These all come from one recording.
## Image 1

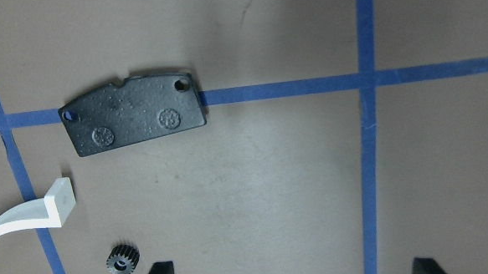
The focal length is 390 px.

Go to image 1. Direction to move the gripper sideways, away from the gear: right.
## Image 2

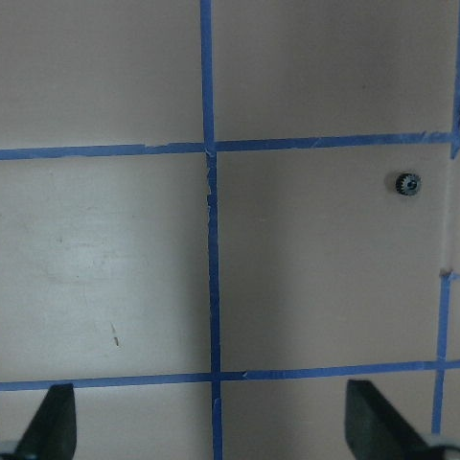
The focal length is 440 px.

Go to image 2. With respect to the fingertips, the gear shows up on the right side of the frame.
